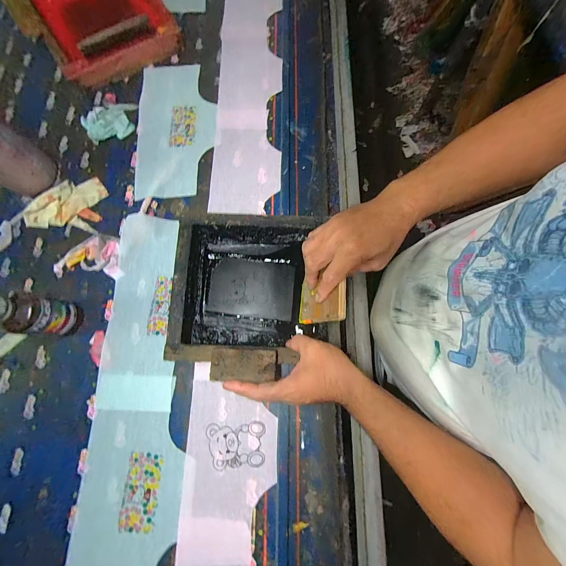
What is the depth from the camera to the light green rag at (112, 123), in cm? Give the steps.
Opposite edges: (80, 118), (137, 109)
True size across the view ≈ 11.7 cm
Size in pixels = √((137 - 80)² + (118 - 109)²) = 58 px
Focal length ≈ 270 px
Depth = focal length × true size / size in pixels = 270 × 11.7 / 58 = 54.5 cm
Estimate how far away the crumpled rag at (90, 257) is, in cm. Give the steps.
Opposite edges: (53, 265), (118, 265)
True size across the view ≈ 11.5 cm
Size in pixels = 118 - 53 = 65 px
Depth = focal length × true size / size in pixels = 270 × 11.5 / 65 = 47.8 cm
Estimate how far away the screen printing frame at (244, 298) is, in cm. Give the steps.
Opposite edges: (170, 298), (346, 298)
True size across the view ≈ 28.2 cm
Size in pixels = 346 - 170 = 176 px
Depth = focal length × true size / size in pixels = 270 × 28.2 / 176 = 43.3 cm
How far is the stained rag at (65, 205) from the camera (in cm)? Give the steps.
Opposite edges: (22, 218), (101, 218)
True size across the view ≈ 14.7 cm
Size in pixels = 101 - 22 = 79 px
Depth = focal length × true size / size in pixels = 270 × 14.7 / 79 = 50.2 cm
